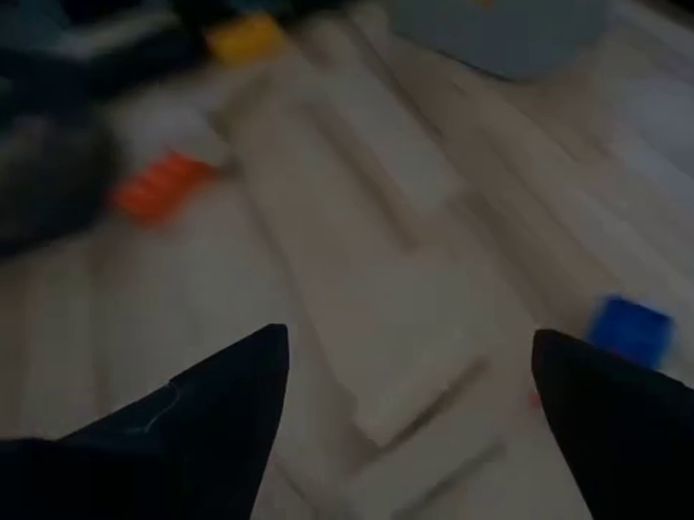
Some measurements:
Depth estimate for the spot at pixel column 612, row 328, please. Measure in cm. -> about 22.2 cm
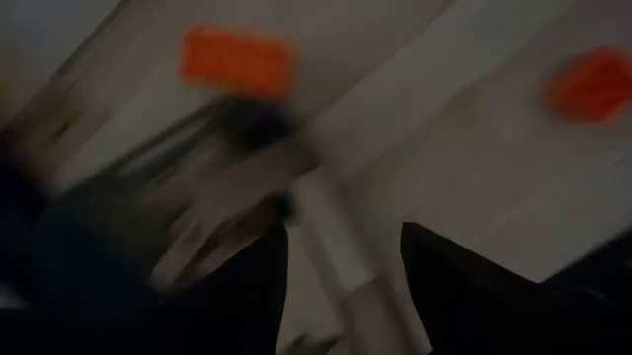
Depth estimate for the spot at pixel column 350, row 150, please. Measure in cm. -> about 22.3 cm
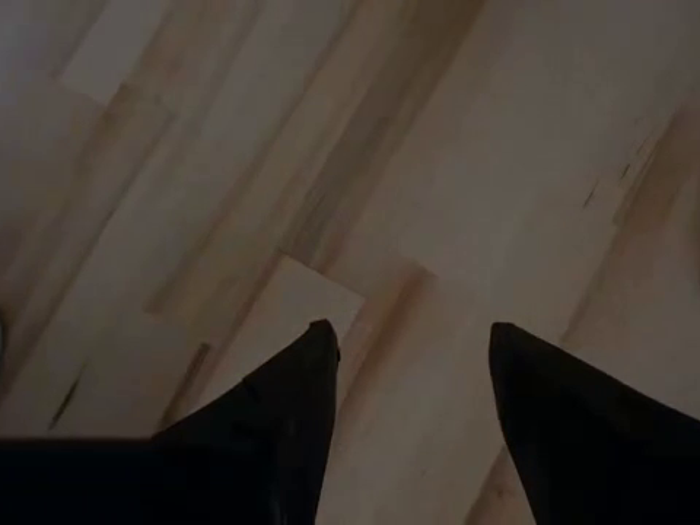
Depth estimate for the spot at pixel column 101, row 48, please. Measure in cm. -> about 20.7 cm
